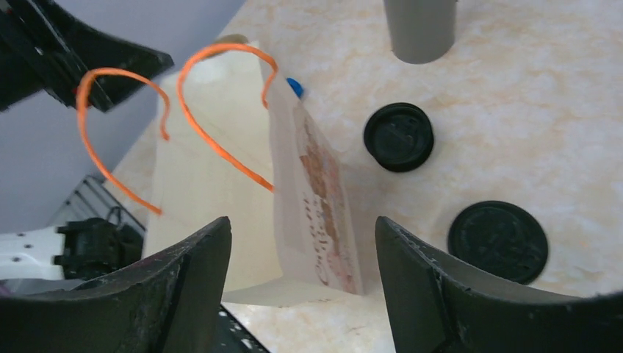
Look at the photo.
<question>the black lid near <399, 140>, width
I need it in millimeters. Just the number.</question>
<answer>90</answer>
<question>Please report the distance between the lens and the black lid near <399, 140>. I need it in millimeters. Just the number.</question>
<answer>447</answer>
